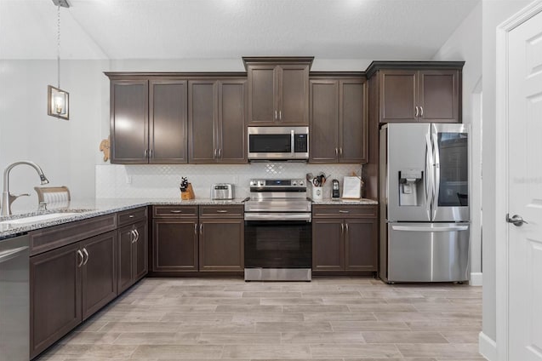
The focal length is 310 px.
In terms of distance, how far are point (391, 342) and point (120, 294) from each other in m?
2.53

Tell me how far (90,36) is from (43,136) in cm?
162

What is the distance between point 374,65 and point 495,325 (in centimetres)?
287

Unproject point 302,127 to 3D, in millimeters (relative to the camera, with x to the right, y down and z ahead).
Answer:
(397, -670, 3906)

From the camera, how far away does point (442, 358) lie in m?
2.08

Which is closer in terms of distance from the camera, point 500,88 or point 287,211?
point 500,88

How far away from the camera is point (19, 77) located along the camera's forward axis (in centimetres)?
451

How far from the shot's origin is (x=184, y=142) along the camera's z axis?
160 inches

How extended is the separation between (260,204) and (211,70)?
2105 mm

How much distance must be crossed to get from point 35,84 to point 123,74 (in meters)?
1.63

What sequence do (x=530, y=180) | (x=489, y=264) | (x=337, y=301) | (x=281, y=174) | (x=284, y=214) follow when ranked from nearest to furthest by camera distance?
(x=530, y=180) → (x=489, y=264) → (x=337, y=301) → (x=284, y=214) → (x=281, y=174)

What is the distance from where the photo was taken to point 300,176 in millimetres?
4367

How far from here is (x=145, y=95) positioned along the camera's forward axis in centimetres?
405

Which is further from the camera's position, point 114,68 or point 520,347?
point 114,68

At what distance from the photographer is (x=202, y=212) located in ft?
12.4

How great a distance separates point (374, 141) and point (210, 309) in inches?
105

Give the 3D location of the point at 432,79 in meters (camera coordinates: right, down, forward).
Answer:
(1.94, -1.21, 3.71)

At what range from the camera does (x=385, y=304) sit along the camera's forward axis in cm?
299

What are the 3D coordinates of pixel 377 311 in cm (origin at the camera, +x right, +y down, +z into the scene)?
(97, 119, 282)

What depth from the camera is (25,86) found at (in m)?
4.52

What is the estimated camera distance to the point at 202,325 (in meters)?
2.56

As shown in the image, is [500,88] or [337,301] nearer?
[500,88]

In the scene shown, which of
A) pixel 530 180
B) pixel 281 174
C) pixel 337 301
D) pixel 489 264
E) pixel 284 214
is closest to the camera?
pixel 530 180
